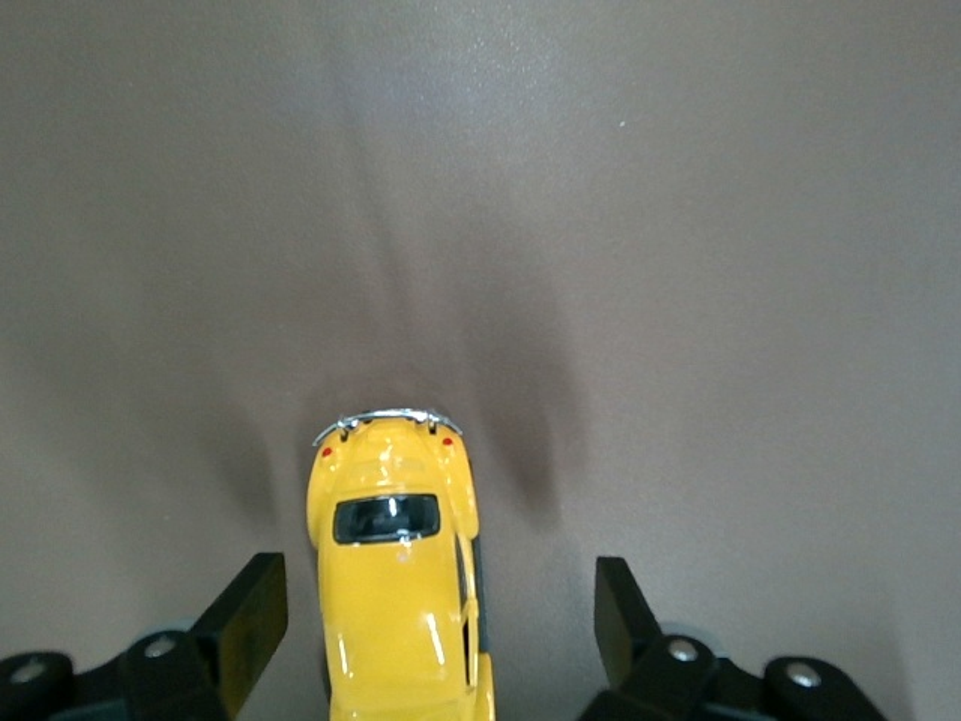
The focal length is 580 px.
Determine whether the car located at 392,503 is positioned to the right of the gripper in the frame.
nope

